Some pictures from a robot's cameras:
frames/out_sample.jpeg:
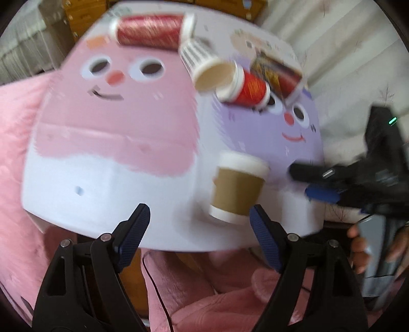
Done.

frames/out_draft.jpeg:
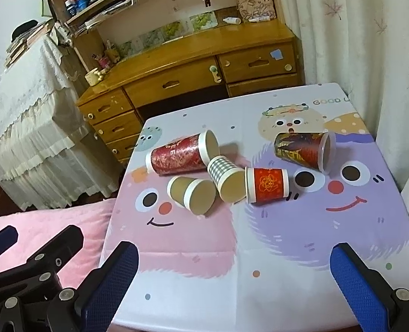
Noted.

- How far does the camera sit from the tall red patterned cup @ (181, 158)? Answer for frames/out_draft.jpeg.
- The tall red patterned cup @ (181, 158) sits 0.592 m from the camera.
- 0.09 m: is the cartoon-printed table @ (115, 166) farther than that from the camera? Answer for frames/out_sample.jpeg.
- yes
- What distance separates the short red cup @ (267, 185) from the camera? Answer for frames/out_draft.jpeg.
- Measured from the camera, the short red cup @ (267, 185) is 0.470 m away.
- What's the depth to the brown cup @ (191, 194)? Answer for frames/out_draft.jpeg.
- The depth at the brown cup @ (191, 194) is 0.493 m.
